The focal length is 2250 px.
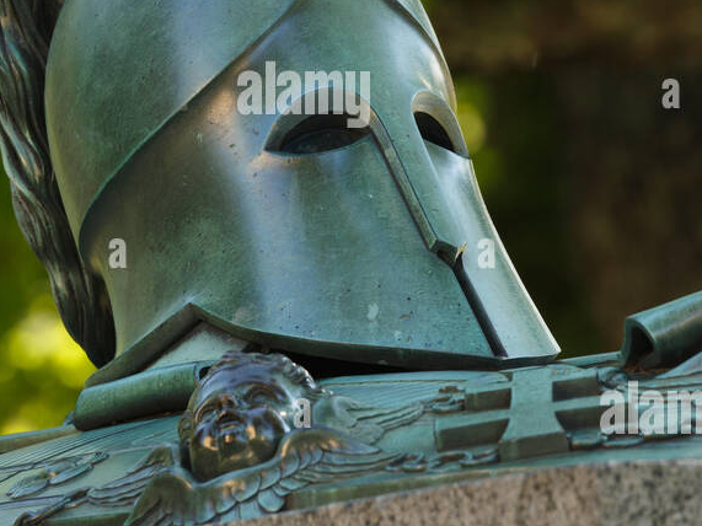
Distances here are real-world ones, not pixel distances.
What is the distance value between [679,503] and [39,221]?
183 centimetres

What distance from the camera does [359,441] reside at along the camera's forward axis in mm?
2749

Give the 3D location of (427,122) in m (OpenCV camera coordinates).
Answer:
(0.12, -0.23, 3.62)

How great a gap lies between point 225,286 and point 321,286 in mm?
155

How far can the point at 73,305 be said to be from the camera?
3.93 m

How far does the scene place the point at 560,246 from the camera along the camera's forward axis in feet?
29.3

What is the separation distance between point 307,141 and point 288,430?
0.81m

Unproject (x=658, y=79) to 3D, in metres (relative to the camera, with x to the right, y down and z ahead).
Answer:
(1.20, -0.72, 8.77)

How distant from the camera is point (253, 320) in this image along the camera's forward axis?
331 cm

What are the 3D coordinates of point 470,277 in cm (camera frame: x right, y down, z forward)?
(18, 2, 340)

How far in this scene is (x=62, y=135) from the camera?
12.1ft

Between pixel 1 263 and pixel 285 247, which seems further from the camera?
pixel 1 263

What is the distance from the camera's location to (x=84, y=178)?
3624 mm

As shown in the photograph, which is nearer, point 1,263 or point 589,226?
point 589,226

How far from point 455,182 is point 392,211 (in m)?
0.21

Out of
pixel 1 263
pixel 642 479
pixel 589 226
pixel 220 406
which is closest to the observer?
pixel 642 479

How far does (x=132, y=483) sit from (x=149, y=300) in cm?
64

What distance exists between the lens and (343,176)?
3.42 m

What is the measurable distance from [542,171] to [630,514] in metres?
6.94

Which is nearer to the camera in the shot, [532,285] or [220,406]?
[220,406]

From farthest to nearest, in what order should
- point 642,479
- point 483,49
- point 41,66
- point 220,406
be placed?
point 483,49
point 41,66
point 220,406
point 642,479

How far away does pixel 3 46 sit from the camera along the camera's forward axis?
3.95 metres

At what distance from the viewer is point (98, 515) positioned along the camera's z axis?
286 centimetres
